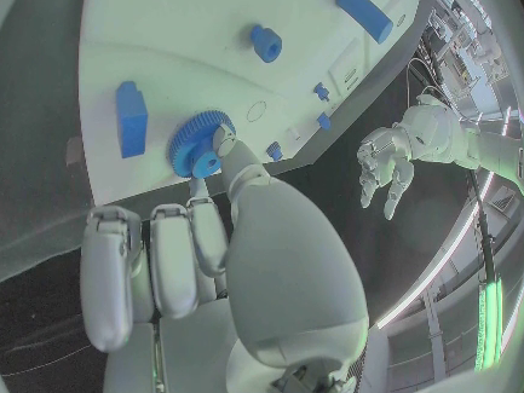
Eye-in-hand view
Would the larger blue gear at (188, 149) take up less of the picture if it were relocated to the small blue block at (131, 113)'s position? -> no
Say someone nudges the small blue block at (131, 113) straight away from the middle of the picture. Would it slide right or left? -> left
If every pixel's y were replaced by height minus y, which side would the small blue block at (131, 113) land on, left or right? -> left
